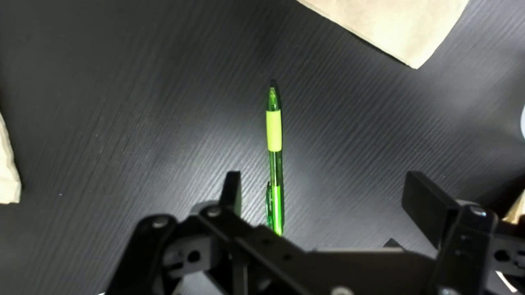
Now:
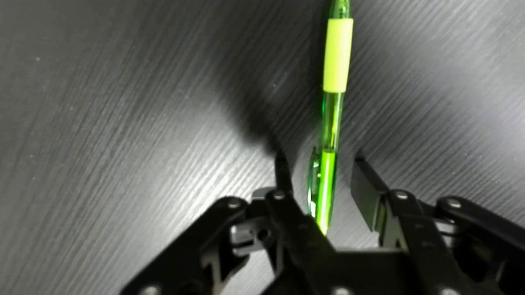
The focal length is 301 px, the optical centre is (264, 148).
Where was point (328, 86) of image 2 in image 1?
[270, 148]
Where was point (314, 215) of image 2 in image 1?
[269, 226]
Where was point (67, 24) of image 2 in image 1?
[114, 116]
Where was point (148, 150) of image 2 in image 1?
[163, 186]
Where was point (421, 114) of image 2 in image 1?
[333, 161]
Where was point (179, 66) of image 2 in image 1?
[180, 137]
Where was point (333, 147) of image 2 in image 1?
[278, 183]
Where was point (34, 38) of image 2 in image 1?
[94, 124]
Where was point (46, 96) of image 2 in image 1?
[100, 156]
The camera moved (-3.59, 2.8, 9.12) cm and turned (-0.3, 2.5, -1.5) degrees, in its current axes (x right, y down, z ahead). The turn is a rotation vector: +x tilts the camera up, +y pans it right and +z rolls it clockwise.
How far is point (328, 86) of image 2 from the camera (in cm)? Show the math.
In image 1: (270, 148)
Lens distortion: small
With the camera's turn undone = (270, 148) rotated by (0.3, -2.5, 1.5) degrees = (257, 146)
Disparity in x = 257 − 328 = -71 px
Pixels from centre = 257 − 264 = -7 px
Depth = (focal length × move right − pixels from centre × move ahead) ÷ disparity = (301 × (-3.59) − (-7) × 9.12) ÷ (-71) = (-1080.59 − (-63.84)) ÷ (-71) = -1016.75 ÷ (-71) = 14.3 cm
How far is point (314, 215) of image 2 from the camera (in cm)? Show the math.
In image 1: (269, 226)
Lens distortion: small
With the camera's turn undone = (269, 226) rotated by (0.3, -2.5, 1.5) degrees = (254, 224)
Disparity in x = 254 − 314 = -60 px
Pixels from centre = 254 − 264 = -10 px
Depth = (focal length × move right − pixels from centre × move ahead) ÷ disparity = (301 × (-3.59) − (-10) × 9.12) ÷ (-60) = (-1080.59 − (-91.2)) ÷ (-60) = -989.39 ÷ (-60) = 16.5 cm
